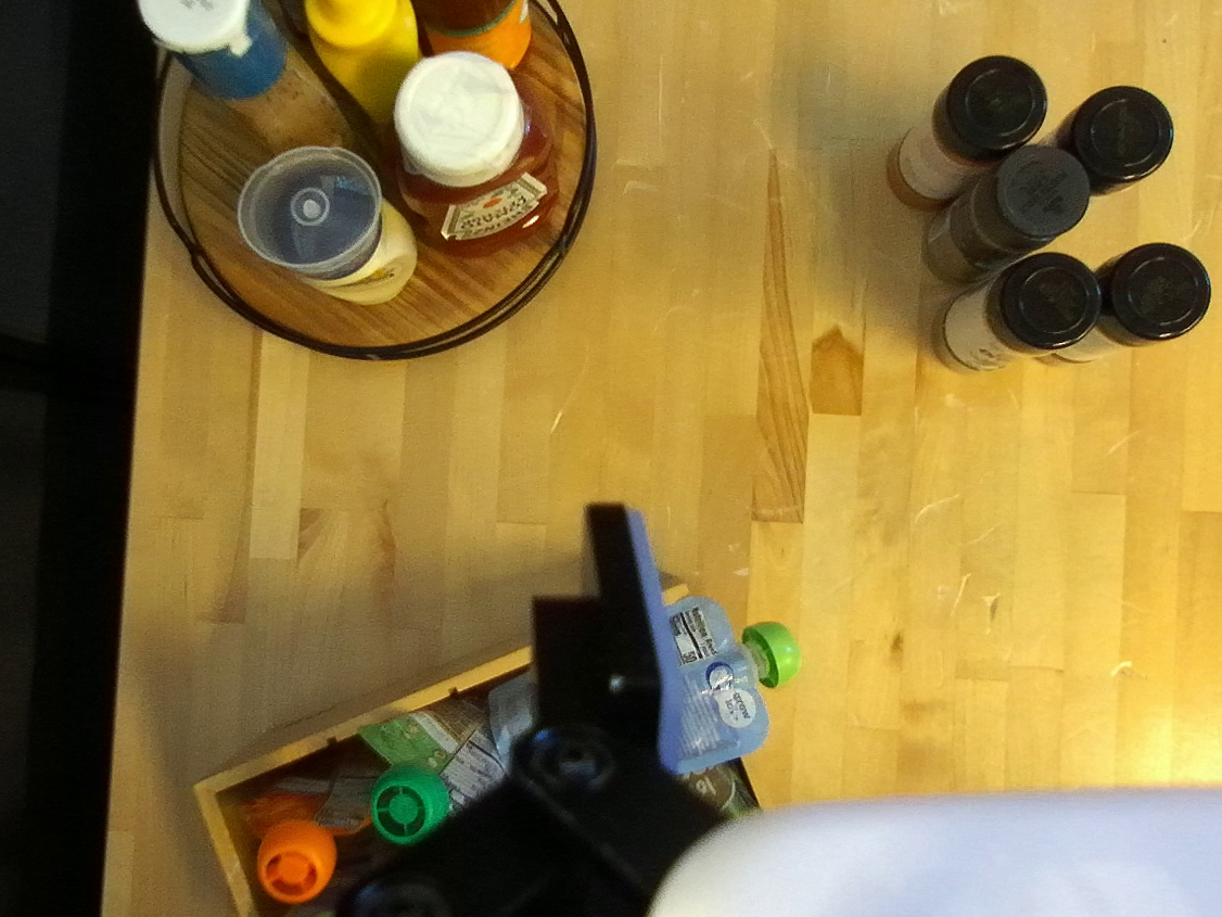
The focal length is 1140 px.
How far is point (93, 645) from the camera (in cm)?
90.8
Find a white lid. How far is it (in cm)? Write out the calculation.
Location: (461, 103)
Edge pixels: (440, 54), (479, 183)
Span in the image = √((479 - 440)² + (183 - 54)²) = 135 px
Physical span ≈ 5.3 cm
Depth = focal length · physical span / span in the image = 1140 · 5.3 / 135 = 44.8 cm
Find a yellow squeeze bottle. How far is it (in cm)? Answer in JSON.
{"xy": [359, 14], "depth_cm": 48.2}
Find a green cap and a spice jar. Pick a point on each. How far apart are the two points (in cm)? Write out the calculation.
Green cap: at (410, 795), depth ≈ 48.1 cm
Spice jar: at (1026, 311), depth ≈ 51.7 cm
Difference across the image ≈ 34.7 cm
Depth difference = 51.7 - 48.1 = 3.6 cm
Total distance = √(difference across the image² + depth difference²) = √(34.7² + 3.6²) = 34.9 cm
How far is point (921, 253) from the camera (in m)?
0.626
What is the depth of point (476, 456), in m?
0.645
